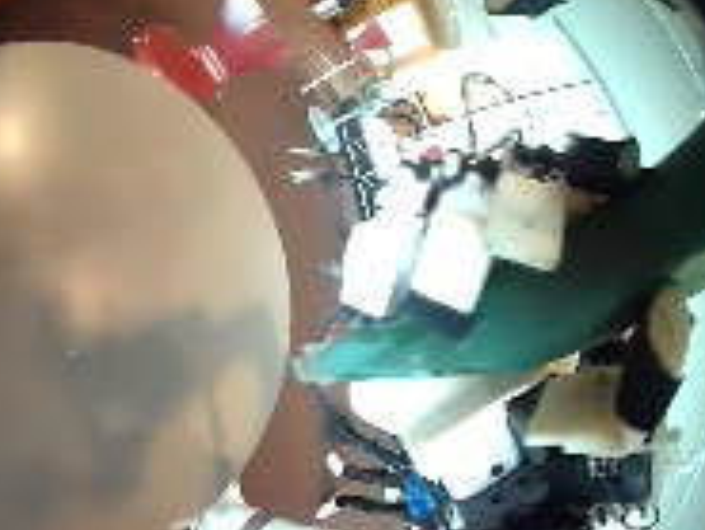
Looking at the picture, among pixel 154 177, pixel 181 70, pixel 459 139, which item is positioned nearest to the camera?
pixel 154 177

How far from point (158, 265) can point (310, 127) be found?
10.082 feet

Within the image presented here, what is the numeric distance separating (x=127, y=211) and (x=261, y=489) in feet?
5.340

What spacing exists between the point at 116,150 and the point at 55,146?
10.6 centimetres

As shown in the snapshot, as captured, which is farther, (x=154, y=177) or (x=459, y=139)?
(x=459, y=139)

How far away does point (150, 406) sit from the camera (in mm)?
314

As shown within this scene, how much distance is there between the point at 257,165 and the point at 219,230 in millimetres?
1668

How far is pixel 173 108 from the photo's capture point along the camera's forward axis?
486 mm

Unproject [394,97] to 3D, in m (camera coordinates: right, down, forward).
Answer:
(0.628, -2.211, 3.596)

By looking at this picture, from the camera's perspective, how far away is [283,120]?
2.593 meters

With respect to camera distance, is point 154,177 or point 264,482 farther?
point 264,482

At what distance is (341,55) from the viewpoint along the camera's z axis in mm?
4056

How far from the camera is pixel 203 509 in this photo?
1.050 ft

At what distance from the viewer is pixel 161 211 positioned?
0.421 metres

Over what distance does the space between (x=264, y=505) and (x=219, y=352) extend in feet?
4.773

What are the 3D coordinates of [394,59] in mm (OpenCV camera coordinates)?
(896, -3627, 4574)

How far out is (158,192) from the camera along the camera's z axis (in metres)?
0.422

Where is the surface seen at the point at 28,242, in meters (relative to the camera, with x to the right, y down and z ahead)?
(-0.406, -0.051, 0.217)

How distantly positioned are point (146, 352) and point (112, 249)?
6.59 inches

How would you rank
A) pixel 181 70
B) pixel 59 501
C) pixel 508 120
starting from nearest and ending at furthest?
pixel 59 501 < pixel 181 70 < pixel 508 120

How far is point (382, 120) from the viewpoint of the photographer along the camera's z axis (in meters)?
3.579

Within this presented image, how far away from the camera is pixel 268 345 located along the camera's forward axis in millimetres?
566

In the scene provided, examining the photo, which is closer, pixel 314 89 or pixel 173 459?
pixel 173 459
